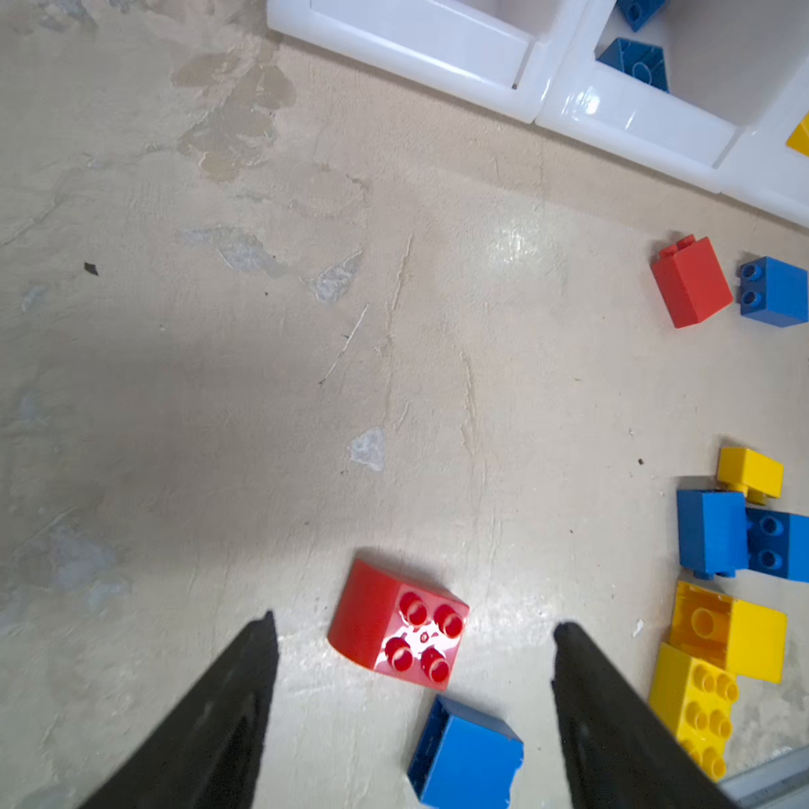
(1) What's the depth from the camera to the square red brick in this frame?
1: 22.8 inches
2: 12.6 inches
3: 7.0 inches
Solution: 3
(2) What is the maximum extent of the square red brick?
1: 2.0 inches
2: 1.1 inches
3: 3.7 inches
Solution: 1
